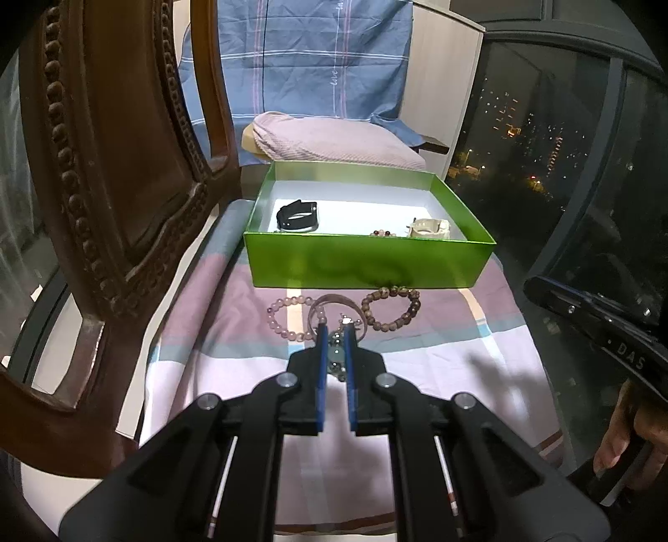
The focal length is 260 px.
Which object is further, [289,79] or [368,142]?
[289,79]

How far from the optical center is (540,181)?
2.152 ft

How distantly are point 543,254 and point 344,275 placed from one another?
2.501ft

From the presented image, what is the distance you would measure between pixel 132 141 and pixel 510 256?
1093 mm

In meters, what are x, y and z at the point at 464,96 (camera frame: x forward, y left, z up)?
(0.920, -0.629, 0.809)

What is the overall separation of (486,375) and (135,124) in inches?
15.13

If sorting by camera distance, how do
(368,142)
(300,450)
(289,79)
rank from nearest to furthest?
1. (300,450)
2. (368,142)
3. (289,79)

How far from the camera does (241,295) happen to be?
26.0cm

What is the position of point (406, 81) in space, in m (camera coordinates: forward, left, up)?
(0.877, -0.315, 0.802)

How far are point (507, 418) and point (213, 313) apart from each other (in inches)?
12.33

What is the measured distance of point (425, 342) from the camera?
239 millimetres

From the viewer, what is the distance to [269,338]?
22.7 centimetres

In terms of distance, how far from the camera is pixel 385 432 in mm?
66

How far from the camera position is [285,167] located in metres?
0.383

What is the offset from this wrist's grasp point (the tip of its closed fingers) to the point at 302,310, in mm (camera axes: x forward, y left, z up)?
(126, 32, -12)

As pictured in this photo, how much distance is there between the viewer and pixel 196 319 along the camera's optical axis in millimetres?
193

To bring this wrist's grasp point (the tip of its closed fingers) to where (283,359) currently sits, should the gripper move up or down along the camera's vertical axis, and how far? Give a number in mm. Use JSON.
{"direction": "down", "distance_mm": 49}

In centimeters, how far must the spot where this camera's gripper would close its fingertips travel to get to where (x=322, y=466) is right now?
11.5

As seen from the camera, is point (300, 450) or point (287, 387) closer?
point (287, 387)

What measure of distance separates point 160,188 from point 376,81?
3.326 ft

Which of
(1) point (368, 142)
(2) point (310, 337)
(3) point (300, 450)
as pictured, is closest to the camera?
(3) point (300, 450)

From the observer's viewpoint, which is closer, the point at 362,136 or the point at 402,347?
the point at 402,347

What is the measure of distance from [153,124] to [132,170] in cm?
5.2

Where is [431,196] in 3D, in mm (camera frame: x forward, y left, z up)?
(418, -171, 121)

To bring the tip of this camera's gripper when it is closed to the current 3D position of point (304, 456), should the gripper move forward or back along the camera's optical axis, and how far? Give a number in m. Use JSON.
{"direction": "forward", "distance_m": 0.019}

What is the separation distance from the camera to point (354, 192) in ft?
1.379

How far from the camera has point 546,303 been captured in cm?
12.6
